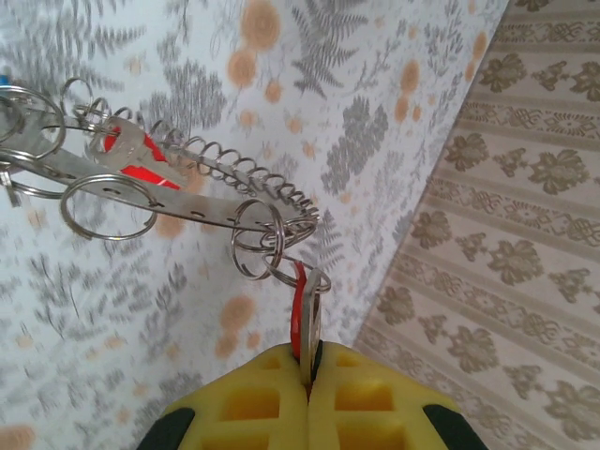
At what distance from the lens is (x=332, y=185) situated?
0.445 meters

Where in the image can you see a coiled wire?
(234, 173)

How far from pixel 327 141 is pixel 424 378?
0.400m

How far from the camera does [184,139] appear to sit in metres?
0.305

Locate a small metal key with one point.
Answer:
(313, 314)

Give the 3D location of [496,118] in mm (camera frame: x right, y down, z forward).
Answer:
(315, -172, 590)

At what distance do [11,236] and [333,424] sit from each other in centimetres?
27.9

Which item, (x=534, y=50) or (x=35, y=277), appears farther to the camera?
(x=534, y=50)

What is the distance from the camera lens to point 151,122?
11.13 inches

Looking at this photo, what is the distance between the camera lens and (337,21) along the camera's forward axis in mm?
369

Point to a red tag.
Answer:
(297, 305)

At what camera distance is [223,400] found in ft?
0.219

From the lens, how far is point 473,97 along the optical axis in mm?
623

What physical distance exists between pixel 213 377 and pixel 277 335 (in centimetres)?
9.5

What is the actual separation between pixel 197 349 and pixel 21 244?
7.95 inches

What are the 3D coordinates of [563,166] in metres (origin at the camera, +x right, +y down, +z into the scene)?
(0.370, -0.083, 0.513)

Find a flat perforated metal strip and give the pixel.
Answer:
(178, 196)

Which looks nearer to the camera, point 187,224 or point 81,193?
point 81,193

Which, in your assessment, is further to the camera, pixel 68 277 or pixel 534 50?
pixel 534 50

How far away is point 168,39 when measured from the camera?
271mm

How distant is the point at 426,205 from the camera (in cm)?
63.2
